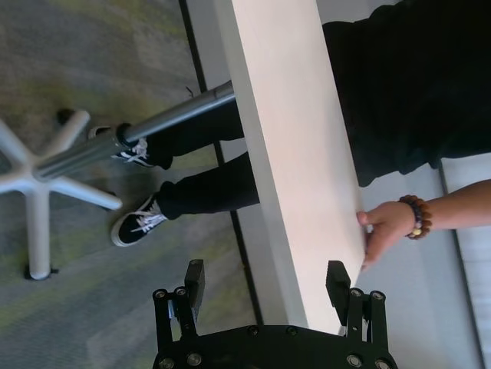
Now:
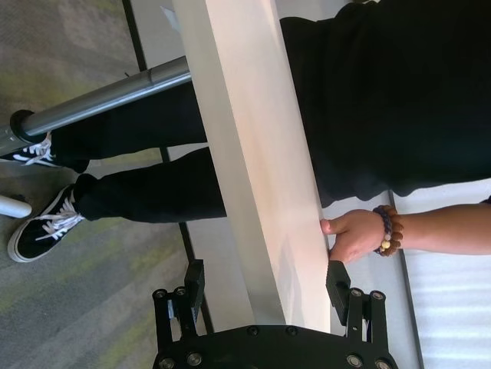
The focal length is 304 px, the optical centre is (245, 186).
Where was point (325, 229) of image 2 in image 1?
[362, 221]
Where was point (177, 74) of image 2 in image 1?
[230, 92]
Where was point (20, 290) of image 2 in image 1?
[103, 273]
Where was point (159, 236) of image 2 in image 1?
[215, 235]
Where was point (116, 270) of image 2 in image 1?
[177, 263]
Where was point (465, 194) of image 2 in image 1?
out of view
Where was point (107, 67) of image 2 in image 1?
[171, 83]
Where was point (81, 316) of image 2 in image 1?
[149, 300]
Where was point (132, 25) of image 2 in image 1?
[192, 44]
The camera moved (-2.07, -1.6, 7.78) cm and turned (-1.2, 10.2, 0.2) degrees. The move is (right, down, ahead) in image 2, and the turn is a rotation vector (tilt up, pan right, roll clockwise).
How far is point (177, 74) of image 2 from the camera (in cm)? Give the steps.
Match in image 1: (230, 92)
Lens distortion: small
With the camera's turn undone = (230, 92) rotated by (1.2, -10.2, -0.2) degrees = (174, 83)
Parallax in y = 83 - 74 = 9 px, too small to triangulate
Depth ~ 34.4 cm
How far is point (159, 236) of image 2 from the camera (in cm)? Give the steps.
Match in image 1: (215, 235)
Lens distortion: small
With the camera's turn undone = (215, 235) rotated by (1.2, -10.2, -0.2) degrees = (159, 230)
Parallax in y = 230 - 236 = -6 px, too small to triangulate
Depth ~ 137.8 cm
